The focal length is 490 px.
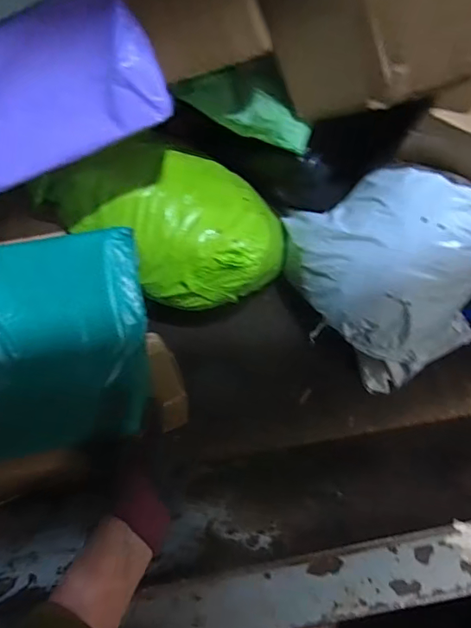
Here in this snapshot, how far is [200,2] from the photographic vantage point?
517 millimetres

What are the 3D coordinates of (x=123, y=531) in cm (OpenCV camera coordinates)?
(-10.2, 19.8, 43.1)

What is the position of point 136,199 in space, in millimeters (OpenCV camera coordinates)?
(-126, -143, 665)

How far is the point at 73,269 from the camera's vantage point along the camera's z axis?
660 millimetres

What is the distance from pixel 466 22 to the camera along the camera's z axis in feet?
1.558

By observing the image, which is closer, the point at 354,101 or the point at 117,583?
the point at 117,583

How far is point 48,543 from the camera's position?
0.540 meters

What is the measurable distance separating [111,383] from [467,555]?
46.2 centimetres

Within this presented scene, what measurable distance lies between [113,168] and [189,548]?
0.480m

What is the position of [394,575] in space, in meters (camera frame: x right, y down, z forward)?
(0.168, 0.276, 0.483)

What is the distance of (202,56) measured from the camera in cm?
54.9

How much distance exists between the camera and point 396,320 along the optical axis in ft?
2.016

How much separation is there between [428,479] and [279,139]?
1.503ft

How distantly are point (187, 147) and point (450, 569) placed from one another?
2.032 ft

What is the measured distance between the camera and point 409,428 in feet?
2.233

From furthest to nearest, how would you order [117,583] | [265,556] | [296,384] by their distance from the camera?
[296,384]
[265,556]
[117,583]

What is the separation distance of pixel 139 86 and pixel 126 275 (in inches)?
8.79

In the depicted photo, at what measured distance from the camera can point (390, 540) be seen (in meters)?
0.508

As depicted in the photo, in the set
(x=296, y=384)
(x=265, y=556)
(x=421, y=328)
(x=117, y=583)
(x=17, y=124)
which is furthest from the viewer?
(x=296, y=384)

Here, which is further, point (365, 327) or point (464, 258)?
point (365, 327)

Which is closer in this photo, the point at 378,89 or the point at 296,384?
the point at 378,89

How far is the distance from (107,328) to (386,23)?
1.468 feet

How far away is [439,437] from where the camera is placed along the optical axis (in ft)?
2.148
